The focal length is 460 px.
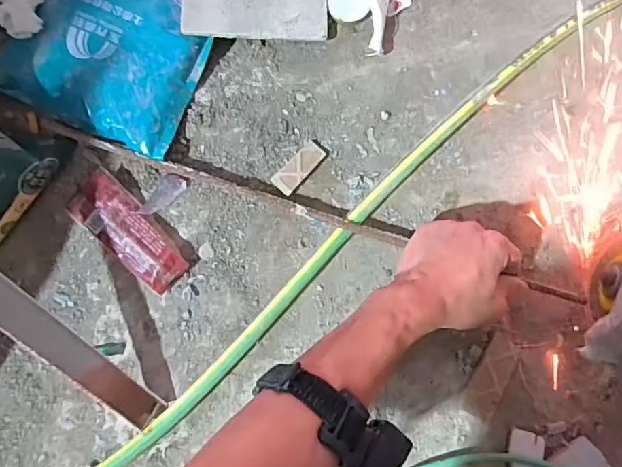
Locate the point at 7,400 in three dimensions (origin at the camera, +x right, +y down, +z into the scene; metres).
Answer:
(-0.292, 0.161, 0.455)

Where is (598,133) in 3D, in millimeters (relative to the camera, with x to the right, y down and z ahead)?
(287, -100, 449)

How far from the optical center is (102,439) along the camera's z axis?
17.76 inches

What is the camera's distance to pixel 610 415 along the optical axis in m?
0.43

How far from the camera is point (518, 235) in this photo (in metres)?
0.46

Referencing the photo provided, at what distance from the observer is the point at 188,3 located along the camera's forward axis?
45.9 cm

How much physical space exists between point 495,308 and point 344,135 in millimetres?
220

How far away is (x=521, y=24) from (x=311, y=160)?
26.3cm

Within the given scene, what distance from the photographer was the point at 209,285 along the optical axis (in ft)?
1.52

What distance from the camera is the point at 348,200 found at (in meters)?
0.47

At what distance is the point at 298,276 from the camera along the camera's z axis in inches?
18.15

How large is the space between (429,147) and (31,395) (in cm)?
45.9

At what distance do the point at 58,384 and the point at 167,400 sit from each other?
0.11 m

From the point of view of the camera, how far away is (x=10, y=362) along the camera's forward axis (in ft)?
1.51

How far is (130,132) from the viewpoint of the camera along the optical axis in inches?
17.66

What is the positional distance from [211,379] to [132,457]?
0.10 metres

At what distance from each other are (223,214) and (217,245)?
0.03 meters

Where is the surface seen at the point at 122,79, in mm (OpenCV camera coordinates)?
(-180, -147, 443)
